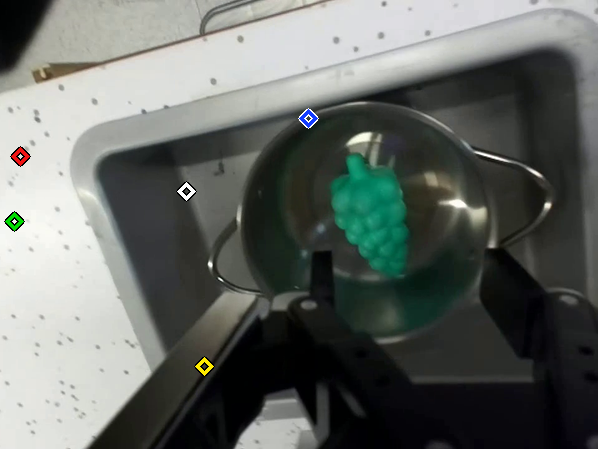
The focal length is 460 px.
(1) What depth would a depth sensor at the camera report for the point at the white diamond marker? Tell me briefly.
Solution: 0.309 m or so.
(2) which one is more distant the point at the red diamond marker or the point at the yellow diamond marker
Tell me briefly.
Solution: It would be the point at the red diamond marker.
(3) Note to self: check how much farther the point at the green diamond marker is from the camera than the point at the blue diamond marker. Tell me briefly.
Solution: The point at the green diamond marker sits 0.056 m further back.
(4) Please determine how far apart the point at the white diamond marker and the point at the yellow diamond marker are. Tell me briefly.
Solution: 0.223 m or so.
